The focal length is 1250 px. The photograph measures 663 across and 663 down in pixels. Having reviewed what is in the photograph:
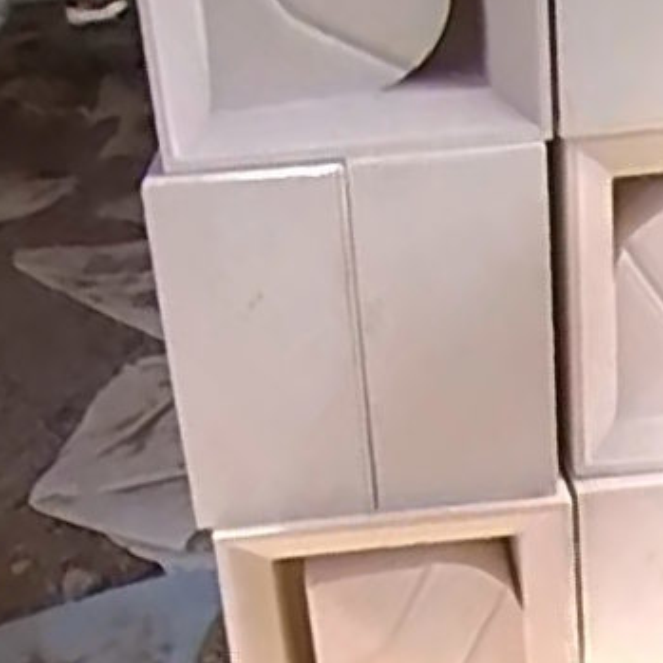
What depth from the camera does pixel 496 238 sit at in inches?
25.64

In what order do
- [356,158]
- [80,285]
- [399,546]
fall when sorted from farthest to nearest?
1. [80,285]
2. [399,546]
3. [356,158]

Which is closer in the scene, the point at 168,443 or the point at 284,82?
the point at 284,82

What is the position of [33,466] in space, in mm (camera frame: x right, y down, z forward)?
(-307, 139, 1321)

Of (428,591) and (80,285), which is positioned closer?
(428,591)

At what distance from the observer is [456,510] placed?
703 mm

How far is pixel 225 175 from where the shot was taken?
2.045 feet

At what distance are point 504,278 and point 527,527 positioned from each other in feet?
0.491

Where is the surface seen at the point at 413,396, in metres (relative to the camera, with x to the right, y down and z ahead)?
(0.045, 0.035, 0.682)

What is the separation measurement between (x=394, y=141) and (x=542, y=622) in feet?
1.001

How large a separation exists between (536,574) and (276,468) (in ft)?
0.557

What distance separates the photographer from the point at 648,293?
2.281ft

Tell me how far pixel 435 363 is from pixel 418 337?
0.019 metres

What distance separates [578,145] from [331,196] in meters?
0.130

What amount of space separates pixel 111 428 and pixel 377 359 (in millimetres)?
742

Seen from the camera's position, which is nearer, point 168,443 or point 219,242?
point 219,242

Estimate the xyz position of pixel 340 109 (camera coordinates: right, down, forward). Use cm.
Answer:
(0.5, -11.5, 64.5)

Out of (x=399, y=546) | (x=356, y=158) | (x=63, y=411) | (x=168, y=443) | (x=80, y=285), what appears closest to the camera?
(x=356, y=158)

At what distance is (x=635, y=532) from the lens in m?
0.716

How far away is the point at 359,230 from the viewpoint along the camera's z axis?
644 millimetres

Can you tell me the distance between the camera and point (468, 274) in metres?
0.660

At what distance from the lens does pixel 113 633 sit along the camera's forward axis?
0.986m

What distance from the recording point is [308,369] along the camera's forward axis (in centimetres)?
66.8
